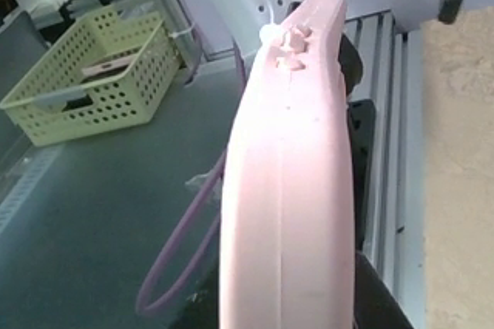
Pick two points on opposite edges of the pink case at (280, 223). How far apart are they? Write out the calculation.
Physical span ≈ 1.4 cm
Edges: (223, 223), (352, 223)
Span in pixels = 352 - 223 = 129 px
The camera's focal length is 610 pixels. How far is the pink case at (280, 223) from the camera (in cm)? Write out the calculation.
Depth = focal length * physical span / span in pixels = 610 * 1.4 / 129 = 6.6 cm
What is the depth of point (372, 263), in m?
0.482
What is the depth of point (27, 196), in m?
0.768
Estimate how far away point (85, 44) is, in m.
1.040
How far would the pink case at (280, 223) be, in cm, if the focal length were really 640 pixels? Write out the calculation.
Depth = focal length * physical span / span in pixels = 640 * 1.4 / 129 = 6.9 cm
